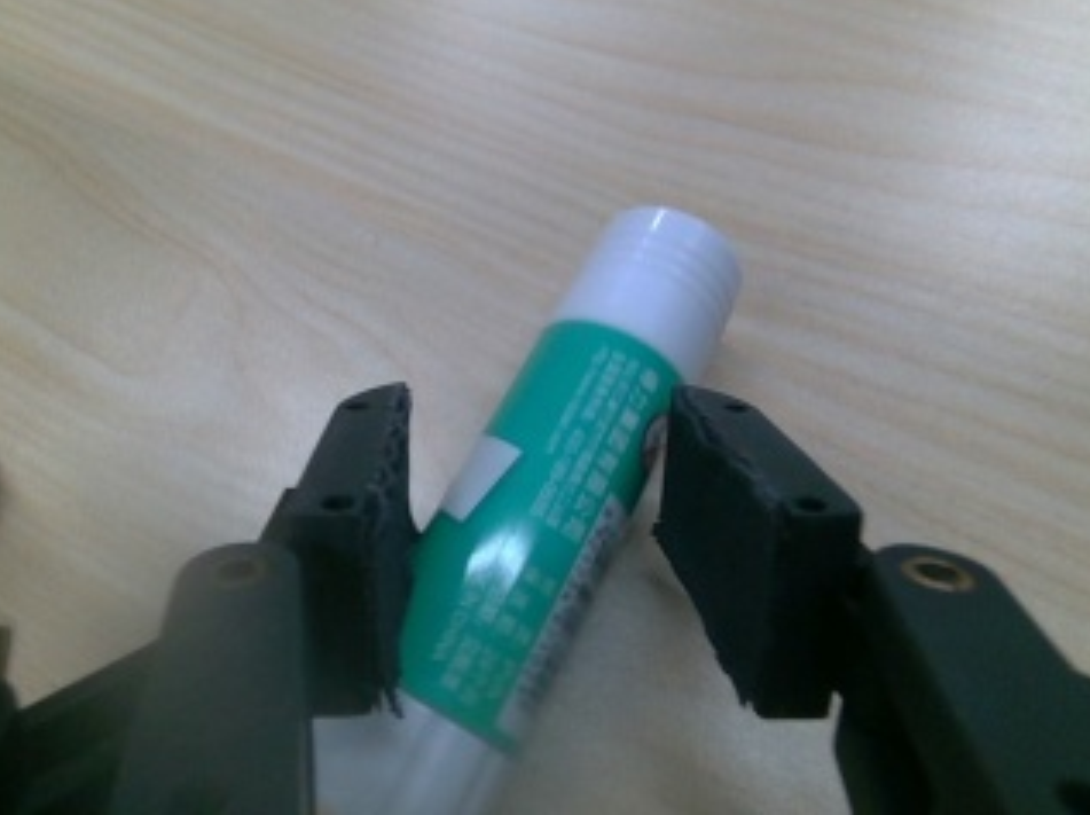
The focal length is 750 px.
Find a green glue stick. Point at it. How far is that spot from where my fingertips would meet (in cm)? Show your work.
Where the fingertips would meet: pixel (532, 445), depth ≈ 11.2 cm
Green glue stick: pixel (555, 507), depth ≈ 8.4 cm
Ahead = object depth − fingertip depth = 8.4 − 11.2 = -2.8 cm
Right of the fingertips ≈ 0.0 cm
Down from the fingertips ≈ 0.5 cm
Straight-line distance = √(ahead² + right² + down²) = √((-2.8)² + 0.0² + 0.5²) = 2.8 cm
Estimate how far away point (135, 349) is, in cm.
14.4
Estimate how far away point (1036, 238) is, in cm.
14.4
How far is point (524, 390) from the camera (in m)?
0.09
